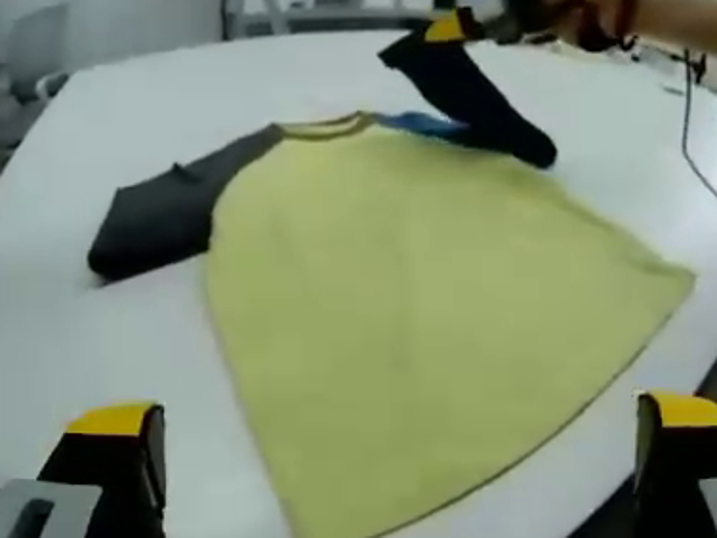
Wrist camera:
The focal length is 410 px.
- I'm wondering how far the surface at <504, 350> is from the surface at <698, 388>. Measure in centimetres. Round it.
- 15 cm
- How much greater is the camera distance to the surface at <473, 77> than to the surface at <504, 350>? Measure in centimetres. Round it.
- 15 cm
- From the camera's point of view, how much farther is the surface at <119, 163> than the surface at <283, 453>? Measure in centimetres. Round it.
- 22 cm
